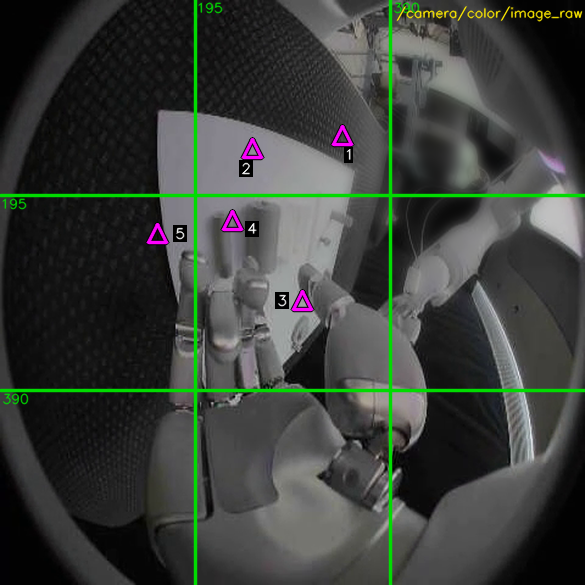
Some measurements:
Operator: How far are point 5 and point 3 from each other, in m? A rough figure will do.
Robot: 0.29 meters
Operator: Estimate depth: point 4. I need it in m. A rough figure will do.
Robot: 0.16 meters
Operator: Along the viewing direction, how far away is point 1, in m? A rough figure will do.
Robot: 0.25 meters
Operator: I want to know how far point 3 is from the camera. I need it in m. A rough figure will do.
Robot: 0.35 meters
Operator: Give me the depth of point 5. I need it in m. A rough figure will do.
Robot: 0.11 meters
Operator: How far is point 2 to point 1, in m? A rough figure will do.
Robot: 0.22 meters
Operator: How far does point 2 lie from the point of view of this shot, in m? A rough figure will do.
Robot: 0.14 meters
